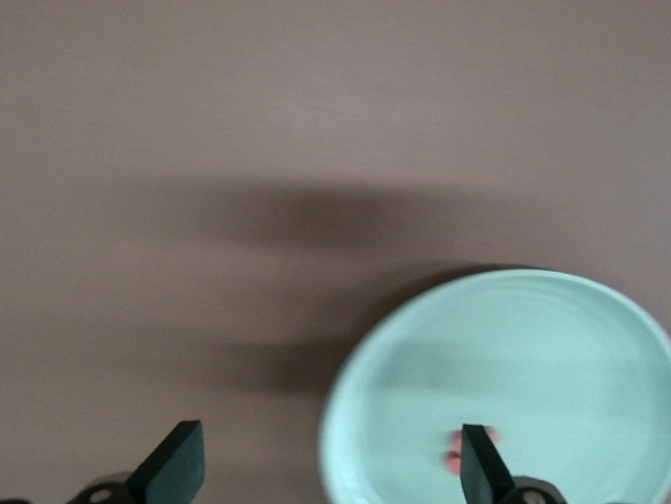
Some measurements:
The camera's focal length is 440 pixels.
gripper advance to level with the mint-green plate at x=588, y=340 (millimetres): 75
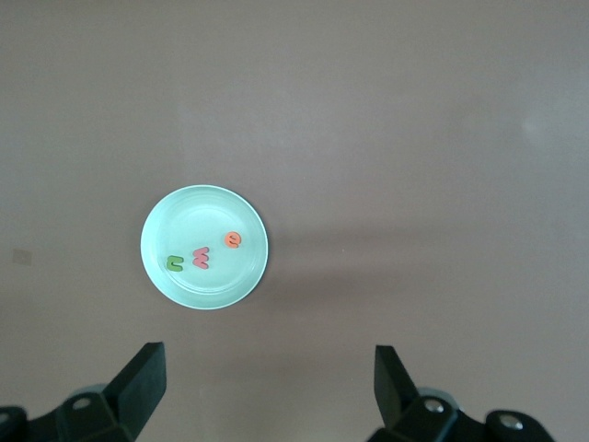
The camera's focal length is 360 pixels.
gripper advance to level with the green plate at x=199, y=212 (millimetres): 411
